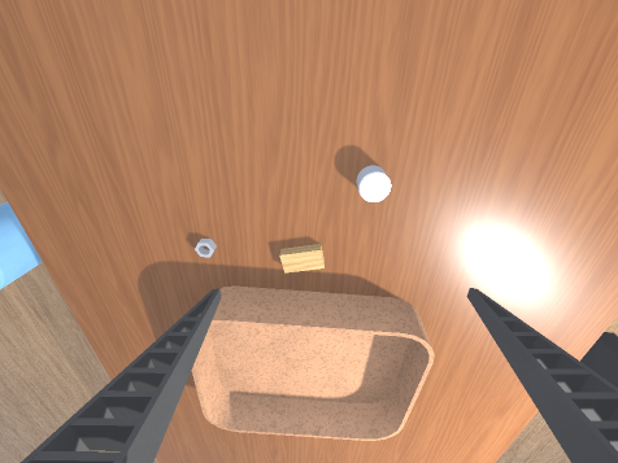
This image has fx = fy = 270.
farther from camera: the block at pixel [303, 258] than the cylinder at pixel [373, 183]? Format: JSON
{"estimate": true}

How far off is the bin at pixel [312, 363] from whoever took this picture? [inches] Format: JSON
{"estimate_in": 16}

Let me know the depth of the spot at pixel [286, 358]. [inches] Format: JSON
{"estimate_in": 16}

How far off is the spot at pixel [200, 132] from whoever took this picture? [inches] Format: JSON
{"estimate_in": 10}

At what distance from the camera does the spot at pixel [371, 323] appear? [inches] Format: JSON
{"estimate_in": 12}

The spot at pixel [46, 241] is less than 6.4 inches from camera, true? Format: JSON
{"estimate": false}

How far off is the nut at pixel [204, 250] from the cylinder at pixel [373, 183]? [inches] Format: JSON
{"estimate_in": 8}

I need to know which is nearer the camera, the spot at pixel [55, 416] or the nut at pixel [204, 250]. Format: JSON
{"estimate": "nut at pixel [204, 250]"}

